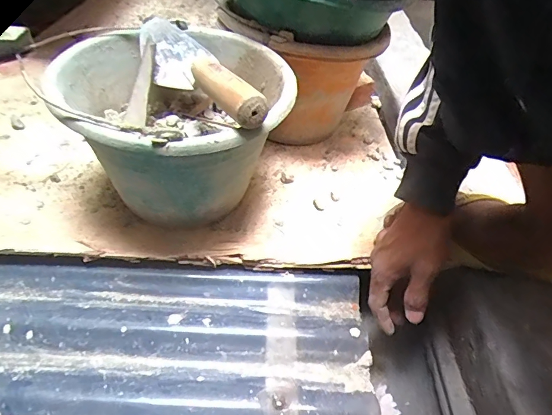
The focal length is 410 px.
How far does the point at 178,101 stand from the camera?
0.554m

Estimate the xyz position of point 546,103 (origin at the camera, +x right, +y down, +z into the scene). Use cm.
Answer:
(18.0, -6.9, 27.6)

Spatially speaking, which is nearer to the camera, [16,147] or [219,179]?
[219,179]

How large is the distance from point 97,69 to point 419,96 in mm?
389

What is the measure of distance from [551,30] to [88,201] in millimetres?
522

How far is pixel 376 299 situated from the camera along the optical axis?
426 millimetres

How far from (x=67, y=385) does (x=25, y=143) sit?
39.1 cm

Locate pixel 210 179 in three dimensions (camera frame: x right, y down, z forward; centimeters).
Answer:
(-7.1, -3.1, 45.0)

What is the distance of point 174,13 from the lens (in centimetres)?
112.5

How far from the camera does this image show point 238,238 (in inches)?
20.45

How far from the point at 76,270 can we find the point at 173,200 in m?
0.148

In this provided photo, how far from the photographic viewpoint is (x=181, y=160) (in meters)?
0.392

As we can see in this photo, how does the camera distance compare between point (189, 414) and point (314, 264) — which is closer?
point (189, 414)

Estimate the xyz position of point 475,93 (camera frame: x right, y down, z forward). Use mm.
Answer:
(143, -81, 296)

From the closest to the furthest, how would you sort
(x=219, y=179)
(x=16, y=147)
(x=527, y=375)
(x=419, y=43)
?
1. (x=527, y=375)
2. (x=219, y=179)
3. (x=16, y=147)
4. (x=419, y=43)

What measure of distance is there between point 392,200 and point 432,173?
204 mm

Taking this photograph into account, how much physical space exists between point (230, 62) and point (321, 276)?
308 mm

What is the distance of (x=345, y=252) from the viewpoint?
0.507m

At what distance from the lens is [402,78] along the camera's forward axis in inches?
37.24

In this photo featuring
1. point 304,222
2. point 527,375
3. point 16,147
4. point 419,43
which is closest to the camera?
point 527,375

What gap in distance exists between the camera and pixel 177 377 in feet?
1.363

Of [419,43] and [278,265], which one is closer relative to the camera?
[278,265]

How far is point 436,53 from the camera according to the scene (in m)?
0.289
